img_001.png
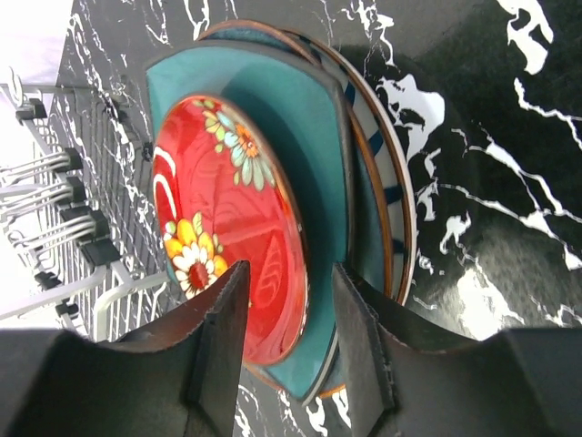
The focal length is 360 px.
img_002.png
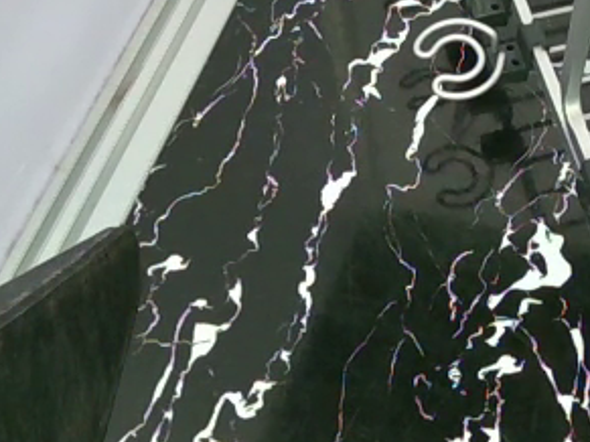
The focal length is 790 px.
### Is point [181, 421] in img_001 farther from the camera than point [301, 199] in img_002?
No.

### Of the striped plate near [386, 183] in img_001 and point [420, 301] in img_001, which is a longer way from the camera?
Point [420, 301] in img_001.

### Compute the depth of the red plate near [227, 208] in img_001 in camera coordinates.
0.209 m.

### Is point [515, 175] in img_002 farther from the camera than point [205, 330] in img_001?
Yes.

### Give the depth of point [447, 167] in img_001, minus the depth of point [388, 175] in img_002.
-0.285 m.

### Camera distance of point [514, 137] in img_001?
0.149 m.

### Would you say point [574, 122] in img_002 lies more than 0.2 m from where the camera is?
Yes.

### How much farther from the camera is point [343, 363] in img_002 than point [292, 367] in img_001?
0.224 m.

